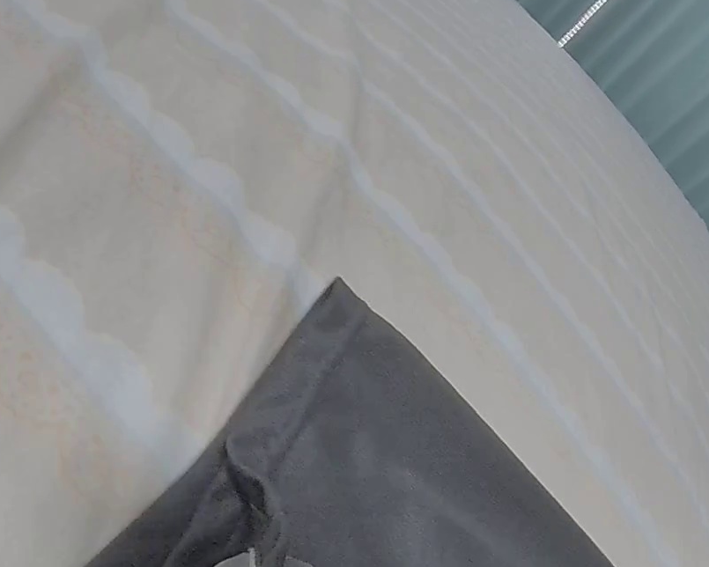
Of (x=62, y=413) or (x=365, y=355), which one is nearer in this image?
(x=62, y=413)

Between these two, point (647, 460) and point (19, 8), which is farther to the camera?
point (647, 460)

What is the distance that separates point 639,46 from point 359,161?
4.726 feet

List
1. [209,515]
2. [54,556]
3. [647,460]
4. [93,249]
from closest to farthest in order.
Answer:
[54,556] < [209,515] < [93,249] < [647,460]

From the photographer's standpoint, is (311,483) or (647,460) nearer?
(311,483)

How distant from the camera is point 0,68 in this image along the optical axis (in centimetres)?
13.5

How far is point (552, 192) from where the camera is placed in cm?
38.0

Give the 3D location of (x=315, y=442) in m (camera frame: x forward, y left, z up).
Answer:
(0.129, 0.011, -0.047)

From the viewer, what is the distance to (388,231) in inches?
8.35

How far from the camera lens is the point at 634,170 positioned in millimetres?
726

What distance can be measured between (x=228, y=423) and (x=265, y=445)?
0.013 meters

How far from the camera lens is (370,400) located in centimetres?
15.0

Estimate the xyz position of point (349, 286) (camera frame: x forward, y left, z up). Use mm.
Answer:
(178, 2, -1)

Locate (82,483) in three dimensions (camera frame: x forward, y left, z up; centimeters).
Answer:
(9.1, 6.5, -4.8)

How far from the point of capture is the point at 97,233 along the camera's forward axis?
0.127m

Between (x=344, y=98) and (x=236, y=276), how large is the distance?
15.3cm

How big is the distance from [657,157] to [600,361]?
1.362 metres

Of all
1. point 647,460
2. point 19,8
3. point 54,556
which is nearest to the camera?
point 54,556

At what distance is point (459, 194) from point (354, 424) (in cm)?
17.5

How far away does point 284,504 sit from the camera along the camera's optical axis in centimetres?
11.1

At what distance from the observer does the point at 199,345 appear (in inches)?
5.08

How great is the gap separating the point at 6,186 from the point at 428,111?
0.889 feet

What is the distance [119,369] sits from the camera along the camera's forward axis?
11.1 centimetres
